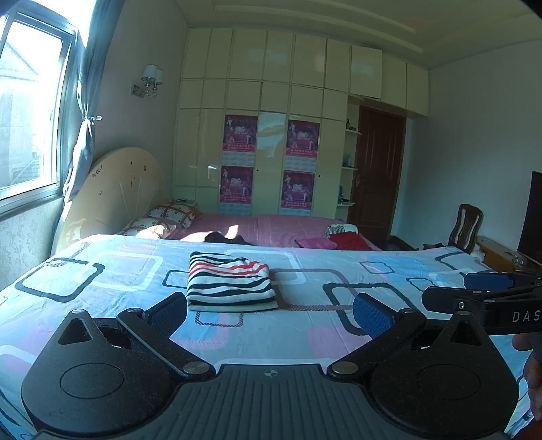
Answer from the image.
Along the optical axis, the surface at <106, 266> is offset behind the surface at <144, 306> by 16cm.
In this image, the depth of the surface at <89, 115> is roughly 103cm.
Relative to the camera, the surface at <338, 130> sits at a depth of 291cm.
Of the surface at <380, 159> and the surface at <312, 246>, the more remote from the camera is the surface at <380, 159>.
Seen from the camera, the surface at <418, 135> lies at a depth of 316cm.
